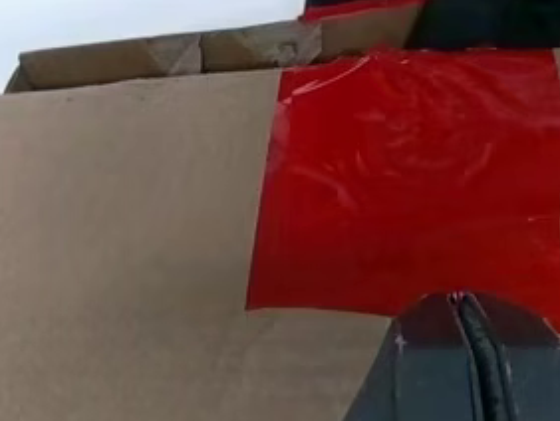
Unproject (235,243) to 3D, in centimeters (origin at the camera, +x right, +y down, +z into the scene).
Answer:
(-0.6, 0.5, 12.0)

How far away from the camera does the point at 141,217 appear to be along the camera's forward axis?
0.13 metres

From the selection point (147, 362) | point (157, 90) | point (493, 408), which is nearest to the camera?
point (493, 408)

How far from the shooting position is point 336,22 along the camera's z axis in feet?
0.52

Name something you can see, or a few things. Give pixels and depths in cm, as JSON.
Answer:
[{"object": "tape", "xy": [414, 191], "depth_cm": 11.9}]

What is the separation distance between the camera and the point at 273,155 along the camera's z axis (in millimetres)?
129

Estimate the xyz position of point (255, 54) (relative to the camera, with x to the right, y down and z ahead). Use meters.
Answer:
(-0.004, -0.031, 0.160)

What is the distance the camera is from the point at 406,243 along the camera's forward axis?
0.373 feet

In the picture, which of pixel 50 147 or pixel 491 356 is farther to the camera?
pixel 50 147

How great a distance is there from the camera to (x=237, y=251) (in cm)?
11.9

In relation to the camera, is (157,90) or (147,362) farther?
(157,90)

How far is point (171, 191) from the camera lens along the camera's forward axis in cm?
12.9

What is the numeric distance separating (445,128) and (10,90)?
8.9 centimetres

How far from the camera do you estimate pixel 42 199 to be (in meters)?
0.14

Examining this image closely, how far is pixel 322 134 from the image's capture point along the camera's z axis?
0.13 meters

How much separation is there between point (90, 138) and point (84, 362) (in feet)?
0.15
